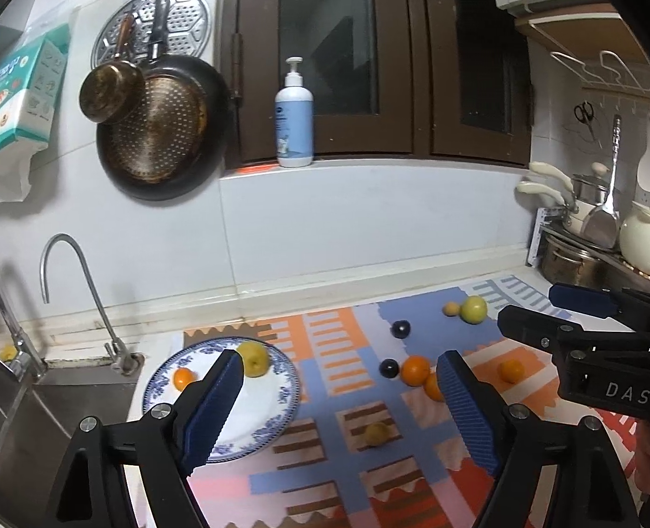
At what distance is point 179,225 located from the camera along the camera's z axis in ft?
1.378

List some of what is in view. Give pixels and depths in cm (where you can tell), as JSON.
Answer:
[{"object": "soap bottle", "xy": [294, 119], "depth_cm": 40.6}, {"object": "sink", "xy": [40, 402]}, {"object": "curved faucet", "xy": [90, 284]}, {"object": "blue-rimmed white plate", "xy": [275, 428], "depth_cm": 27.6}, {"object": "kettle", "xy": [647, 240]}]

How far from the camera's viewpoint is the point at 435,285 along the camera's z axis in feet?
1.893

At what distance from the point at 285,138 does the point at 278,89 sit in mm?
112

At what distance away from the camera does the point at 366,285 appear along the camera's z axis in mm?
535

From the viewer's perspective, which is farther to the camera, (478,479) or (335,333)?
(335,333)

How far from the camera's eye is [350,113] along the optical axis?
48.8 cm

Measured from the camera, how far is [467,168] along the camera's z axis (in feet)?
1.677

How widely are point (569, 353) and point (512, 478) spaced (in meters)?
0.063

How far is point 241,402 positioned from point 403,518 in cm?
23.7

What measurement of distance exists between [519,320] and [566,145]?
31.52 inches

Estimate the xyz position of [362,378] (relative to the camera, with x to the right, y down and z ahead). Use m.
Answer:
(0.050, 0.153, 0.358)

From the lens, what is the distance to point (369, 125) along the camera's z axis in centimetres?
49.8

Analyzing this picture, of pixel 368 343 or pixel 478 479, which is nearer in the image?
pixel 478 479

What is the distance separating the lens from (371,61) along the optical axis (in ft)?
1.487

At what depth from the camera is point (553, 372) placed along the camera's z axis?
1.010 ft

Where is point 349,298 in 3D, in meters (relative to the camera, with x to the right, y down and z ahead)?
(0.046, 0.065, 0.535)

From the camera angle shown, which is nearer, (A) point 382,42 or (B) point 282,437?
(B) point 282,437
